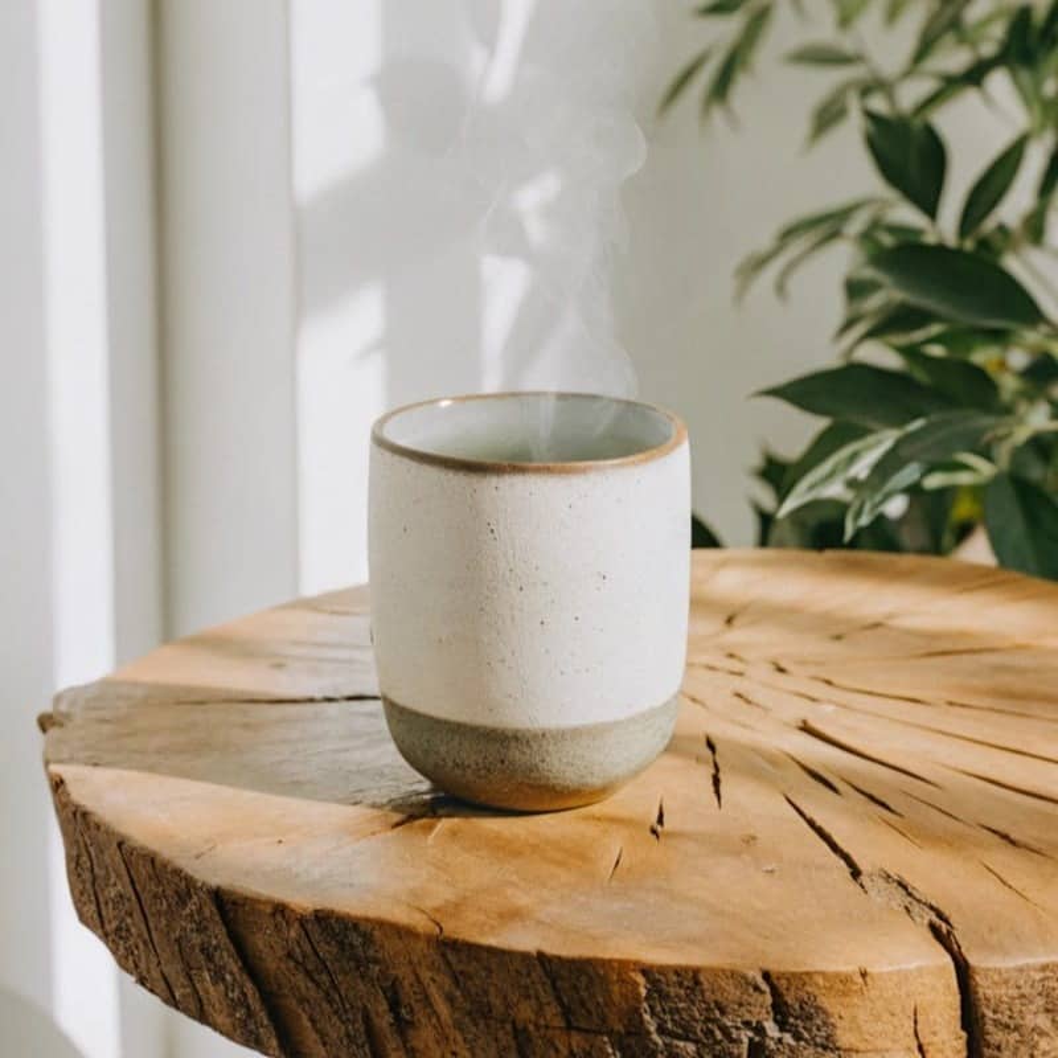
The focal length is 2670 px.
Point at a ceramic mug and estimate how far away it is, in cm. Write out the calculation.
Pixel: (528, 591)
Opposite edges: (528, 393), (532, 806)
Span in the image = √((532 − 528)² + (806 − 393)²) = 413 px
Actual span ≈ 10.3 cm
Distance from the camera = focal length × actual span ÷ span in the image = 2670 × 10.3 ÷ 413 = 66.6 cm
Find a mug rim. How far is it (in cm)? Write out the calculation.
Pixel: (528, 466)
Opposite edges: (372, 437), (684, 437)
Span in the image = 684 − 372 = 312 px
Actual span ≈ 7.7 cm
Distance from the camera = focal length × actual span ÷ span in the image = 2670 × 7.7 ÷ 312 = 65.9 cm
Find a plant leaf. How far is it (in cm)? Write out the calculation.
Pixel: (861, 396)
Opposite edges: (761, 393), (950, 402)
Span in the image = √((950 − 761)² + (402 − 393)²) = 189 px
Actual span ≈ 6.8 cm
Distance from the camera = focal length × actual span ÷ span in the image = 2670 × 6.8 ÷ 189 = 96.1 cm
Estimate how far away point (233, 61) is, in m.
0.98
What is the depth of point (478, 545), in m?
0.65
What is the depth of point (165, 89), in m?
1.00
